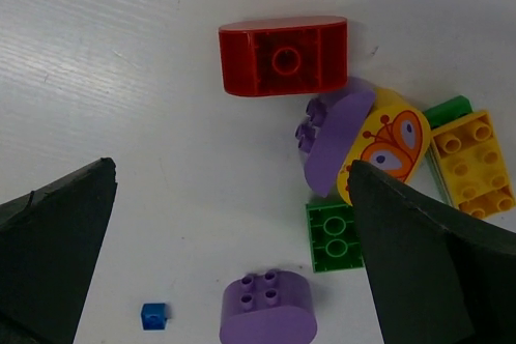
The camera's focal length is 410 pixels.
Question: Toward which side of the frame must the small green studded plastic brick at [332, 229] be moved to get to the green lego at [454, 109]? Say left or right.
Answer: right

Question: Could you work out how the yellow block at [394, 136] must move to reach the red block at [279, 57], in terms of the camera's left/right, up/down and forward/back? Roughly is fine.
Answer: left by 62 mm, up by 38 mm, back by 19 mm

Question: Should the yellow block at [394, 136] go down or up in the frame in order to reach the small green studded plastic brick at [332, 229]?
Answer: down

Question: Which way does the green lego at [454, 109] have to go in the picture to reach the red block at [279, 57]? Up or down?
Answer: up

